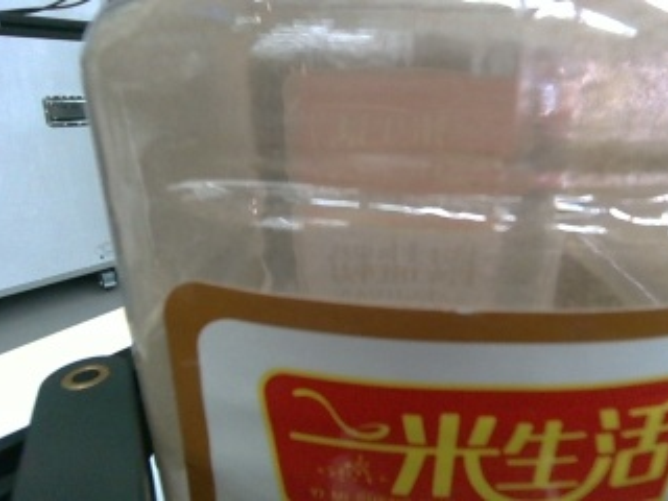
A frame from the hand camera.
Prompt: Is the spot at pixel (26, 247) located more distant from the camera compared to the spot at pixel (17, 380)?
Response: Yes.

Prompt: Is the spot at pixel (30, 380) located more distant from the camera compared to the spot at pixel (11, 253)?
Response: No.

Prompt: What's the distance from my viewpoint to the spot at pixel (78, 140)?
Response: 1.71 metres.

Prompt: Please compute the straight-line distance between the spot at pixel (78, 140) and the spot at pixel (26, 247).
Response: 0.43 metres.

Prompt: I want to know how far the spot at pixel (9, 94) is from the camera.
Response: 1.54 metres.

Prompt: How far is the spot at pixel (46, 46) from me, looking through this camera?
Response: 1.57 metres.

